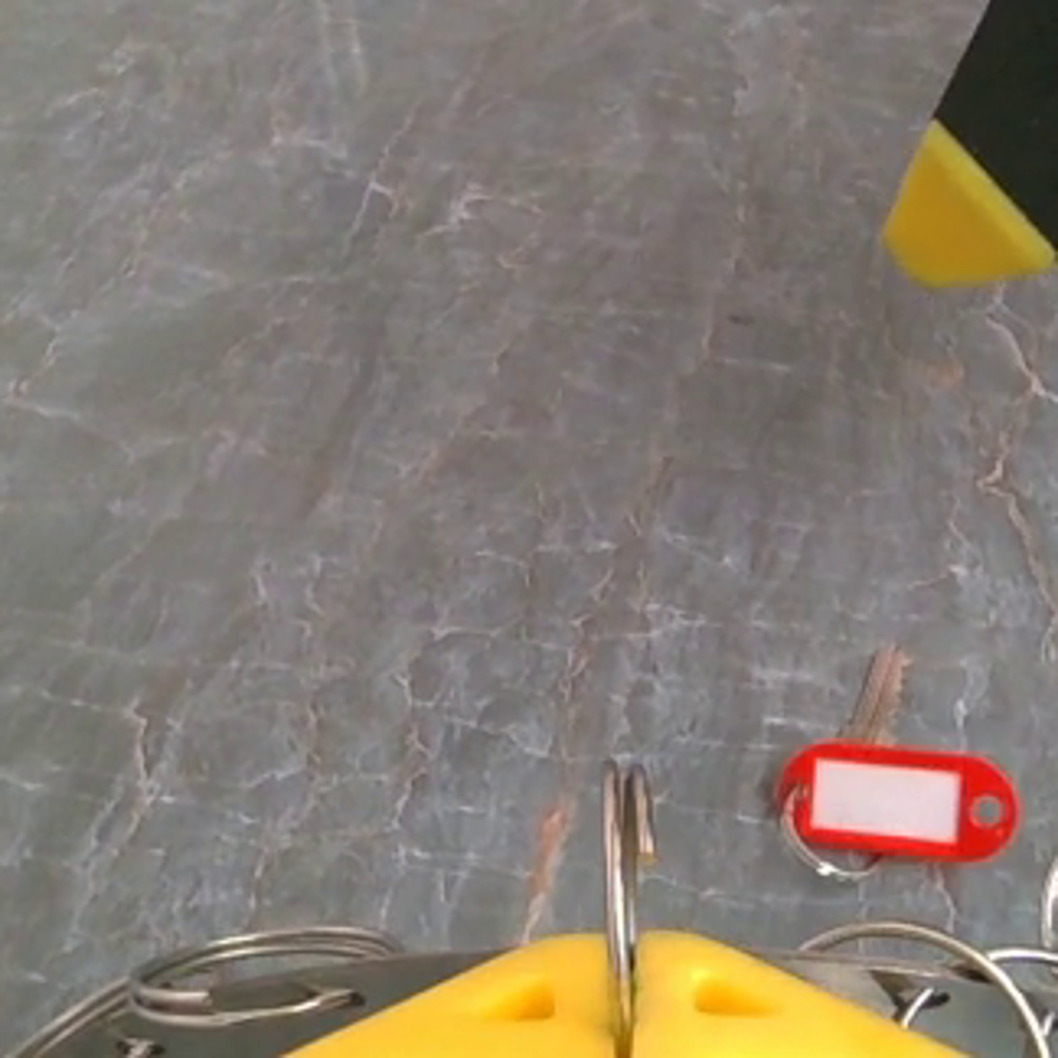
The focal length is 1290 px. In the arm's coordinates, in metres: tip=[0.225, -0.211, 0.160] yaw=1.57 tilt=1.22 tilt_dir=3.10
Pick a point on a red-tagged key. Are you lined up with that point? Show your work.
Red-tagged key: at (889, 801)
Going straight down, the gripper lands: below the picture
Gap right in the picture ≈ 0.068 m
Gap up in the picture ≈ 0.104 m
Picture right, in the arm's axes = (cos(yaw), sin(yaw)) = (cos(1.57), sin(1.57)) = (0.001, 1.000)
Picture up, in the arm's axes = (-sin(yaw), cos(yaw)) = (-1.000, 0.001)
Move = gap right × picture right + gap up × picture up = 0.068 × (0.001, 1.000) + 0.104 × (-1.000, 0.001) = (-0.104, 0.068) m
Target = tip + move = (0.225, -0.211) + (-0.104, 0.068) = (0.121, -0.143) m
Distance to move = √((-0.104)² + 0.068²) = 0.124 m
Lined up (within 0.02 m)? 0.124 ≥ 0.02, so no
